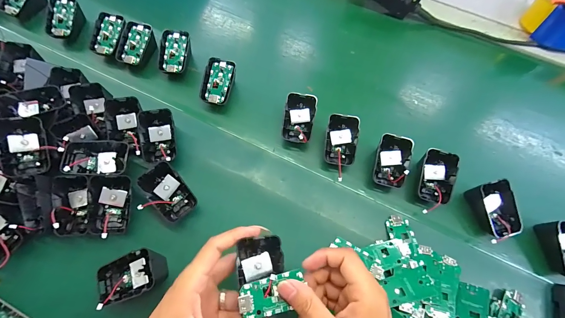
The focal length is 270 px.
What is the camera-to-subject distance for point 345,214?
0.346m

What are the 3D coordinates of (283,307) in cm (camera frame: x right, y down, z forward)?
(0.1, 13.3, 23.9)

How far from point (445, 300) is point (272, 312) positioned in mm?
198

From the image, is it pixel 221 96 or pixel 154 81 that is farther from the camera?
pixel 154 81

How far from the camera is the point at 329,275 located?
0.824 feet

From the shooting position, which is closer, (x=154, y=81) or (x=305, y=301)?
(x=305, y=301)

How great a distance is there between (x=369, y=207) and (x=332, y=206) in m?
0.049

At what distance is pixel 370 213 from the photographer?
0.348 m

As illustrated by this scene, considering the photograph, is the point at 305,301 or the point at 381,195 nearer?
the point at 305,301

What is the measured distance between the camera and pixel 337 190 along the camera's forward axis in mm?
355

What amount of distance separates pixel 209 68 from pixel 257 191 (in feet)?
0.661

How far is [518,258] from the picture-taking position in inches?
13.72

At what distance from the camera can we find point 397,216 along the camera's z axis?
0.343m

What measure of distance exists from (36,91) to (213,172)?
251 millimetres

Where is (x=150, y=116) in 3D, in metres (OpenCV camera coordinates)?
(-0.174, -0.055, 0.350)

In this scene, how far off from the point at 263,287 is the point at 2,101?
39.1 centimetres

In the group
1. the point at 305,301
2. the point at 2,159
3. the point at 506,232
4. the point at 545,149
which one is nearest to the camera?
the point at 305,301

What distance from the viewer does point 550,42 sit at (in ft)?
1.641

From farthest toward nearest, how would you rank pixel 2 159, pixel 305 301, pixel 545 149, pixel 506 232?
pixel 545 149, pixel 506 232, pixel 2 159, pixel 305 301

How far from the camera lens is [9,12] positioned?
45.1 cm

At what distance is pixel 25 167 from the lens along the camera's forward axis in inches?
12.73

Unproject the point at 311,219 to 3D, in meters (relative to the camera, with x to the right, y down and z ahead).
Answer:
(0.038, 0.080, 0.348)
